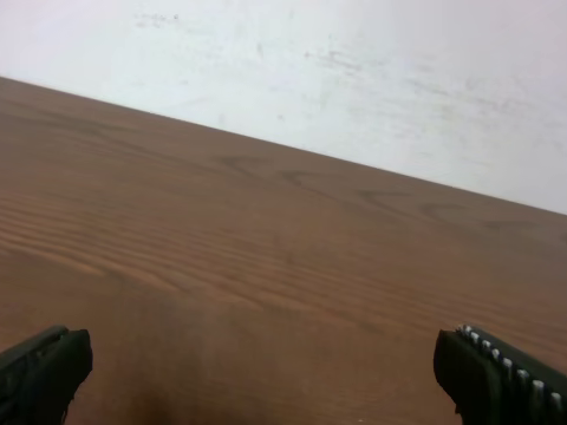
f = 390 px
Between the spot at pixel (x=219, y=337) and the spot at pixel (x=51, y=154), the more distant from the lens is the spot at pixel (x=51, y=154).
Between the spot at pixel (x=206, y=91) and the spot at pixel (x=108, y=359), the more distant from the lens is the spot at pixel (x=206, y=91).
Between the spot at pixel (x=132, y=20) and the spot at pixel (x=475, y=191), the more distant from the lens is the spot at pixel (x=475, y=191).
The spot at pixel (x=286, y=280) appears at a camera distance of 36 centimetres.
